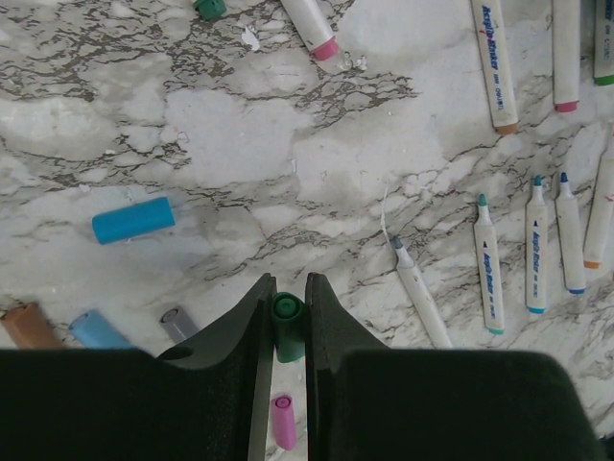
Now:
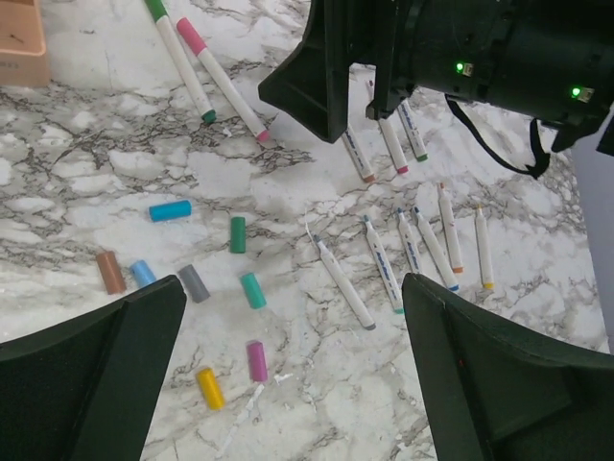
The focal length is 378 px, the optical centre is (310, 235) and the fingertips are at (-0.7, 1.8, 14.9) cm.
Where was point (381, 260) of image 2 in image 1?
[488, 266]
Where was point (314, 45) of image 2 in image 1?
out of view
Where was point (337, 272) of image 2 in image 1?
[417, 291]
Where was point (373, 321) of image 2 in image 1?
[452, 344]
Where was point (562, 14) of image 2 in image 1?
out of view
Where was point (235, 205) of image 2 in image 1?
[261, 194]
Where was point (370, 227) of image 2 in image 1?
[485, 213]
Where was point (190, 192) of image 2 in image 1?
[174, 178]
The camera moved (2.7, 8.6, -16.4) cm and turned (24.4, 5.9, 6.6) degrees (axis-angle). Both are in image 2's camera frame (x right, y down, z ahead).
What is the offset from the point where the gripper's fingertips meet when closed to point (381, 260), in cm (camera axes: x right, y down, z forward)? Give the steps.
In image 1: (488, 266)
Lens distortion: small
With the camera's turn undone = (488, 266) rotated by (-24.4, -5.9, -6.6) degrees = (473, 417)
Shift in y = 417 - 260 = 157 px
Pixels from centre = 417 - 235 = 182 px
Depth = (focal length × move down - pixels from centre × move ahead) / shift = (378 × 8.6 - 182 × (-16.4)) / 157 = (3250.8 - (-2984.8)) / 157 = 6235.6 / 157 = 39.7 cm
Right of the camera = (x - centre x) × depth / focal length = (381 - 310) × 39.7 / 378 = 7.5 cm
Down from the camera = (y - centre y) × depth / focal length = (260 - 235) × 39.7 / 378 = 2.6 cm
From the fingertips = (right, down, depth) - fingertips = (7.5, 2.6, 39.7) - (-0.7, 1.8, 14.9) = (8.2, 0.8, 24.8) cm
Is that point where the fingertips would close? no
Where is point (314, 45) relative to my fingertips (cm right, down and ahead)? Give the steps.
In image 1: out of view, so can't triangulate
Depth ≈ 22.2 cm
Right of the camera = (x - centre x) × depth / focal length = (314 - 310) × 22.2 / 378 = 0.2 cm
Down from the camera = (y - centre y) × depth / focal length = (45 - 235) × 22.2 / 378 = -11.2 cm
From the fingertips = (right, down, depth) - fingertips = (0.2, -11.2, 22.2) - (-0.7, 1.8, 14.9) = (0.9, -13.0, 7.3) cm
Is that point where the fingertips would close? no
